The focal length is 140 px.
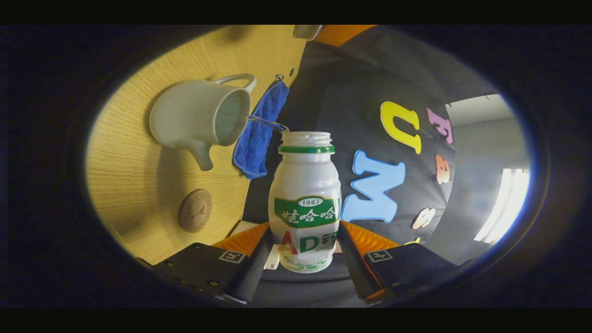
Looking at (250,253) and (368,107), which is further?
(368,107)

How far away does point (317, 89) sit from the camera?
1.556 ft

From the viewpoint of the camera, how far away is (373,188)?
52.8 cm

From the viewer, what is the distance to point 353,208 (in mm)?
544

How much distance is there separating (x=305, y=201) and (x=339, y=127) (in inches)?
19.85

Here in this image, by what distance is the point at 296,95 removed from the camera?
48.2 cm

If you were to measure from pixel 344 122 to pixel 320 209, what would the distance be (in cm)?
51.9

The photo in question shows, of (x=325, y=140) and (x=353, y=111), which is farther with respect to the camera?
(x=353, y=111)

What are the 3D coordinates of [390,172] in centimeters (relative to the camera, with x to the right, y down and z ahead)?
(41.7, -2.5, 51.1)

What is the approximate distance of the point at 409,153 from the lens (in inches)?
18.96

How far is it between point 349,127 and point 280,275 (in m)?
0.820

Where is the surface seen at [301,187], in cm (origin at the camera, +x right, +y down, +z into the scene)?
(0.4, 0.7, 9.3)

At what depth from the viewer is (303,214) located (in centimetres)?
9.5

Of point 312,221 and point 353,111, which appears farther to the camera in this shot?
point 353,111

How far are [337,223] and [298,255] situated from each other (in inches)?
1.91

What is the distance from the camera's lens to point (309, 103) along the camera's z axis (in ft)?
1.605

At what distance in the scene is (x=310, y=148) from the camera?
92 mm

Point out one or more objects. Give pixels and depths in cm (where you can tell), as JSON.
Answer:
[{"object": "teapot", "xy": [196, 118]}, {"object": "coaster", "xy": [195, 211]}, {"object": "stream", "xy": [263, 122]}, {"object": "bottle", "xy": [305, 204], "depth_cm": 9.4}]
